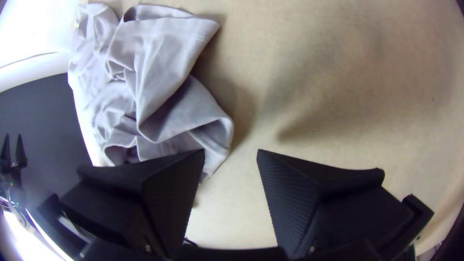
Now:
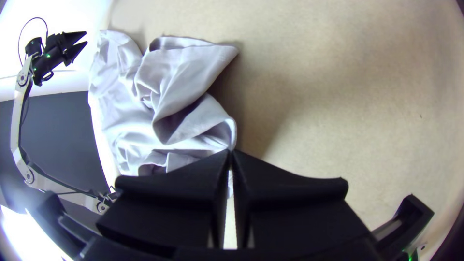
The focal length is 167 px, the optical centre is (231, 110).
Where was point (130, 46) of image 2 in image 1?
[107, 15]
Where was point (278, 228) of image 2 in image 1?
on the gripper
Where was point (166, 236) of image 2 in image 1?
on the gripper
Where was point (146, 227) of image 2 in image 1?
on the gripper
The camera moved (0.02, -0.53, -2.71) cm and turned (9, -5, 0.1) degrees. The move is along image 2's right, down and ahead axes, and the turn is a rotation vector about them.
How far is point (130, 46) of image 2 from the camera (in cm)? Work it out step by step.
Same point in image 1: (107, 15)
Lens distortion: too large to triangulate
Depth ~ 22.4 cm
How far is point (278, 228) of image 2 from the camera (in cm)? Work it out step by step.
Same point in image 1: it moves with the camera, so can't triangulate
Depth ~ 3.1 cm
